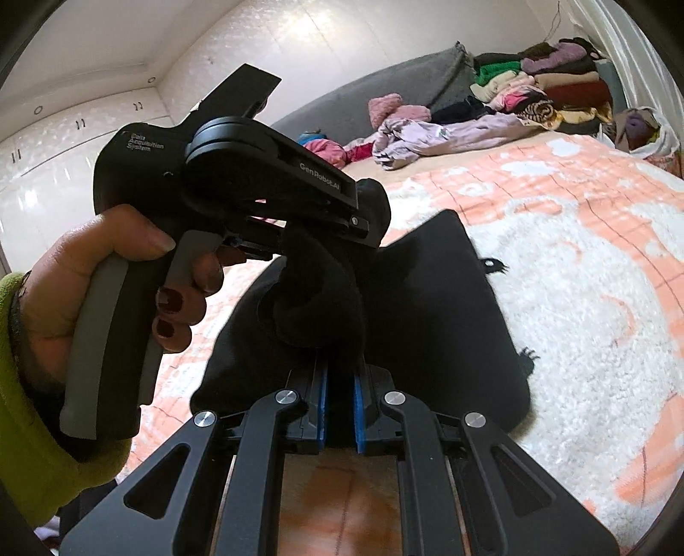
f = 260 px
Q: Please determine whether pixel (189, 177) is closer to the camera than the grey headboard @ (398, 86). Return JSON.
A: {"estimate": true}
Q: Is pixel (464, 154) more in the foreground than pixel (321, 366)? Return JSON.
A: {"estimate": false}
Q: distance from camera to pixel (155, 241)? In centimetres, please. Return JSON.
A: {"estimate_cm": 8.4}
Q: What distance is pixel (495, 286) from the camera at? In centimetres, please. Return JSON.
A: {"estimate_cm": 18.4}
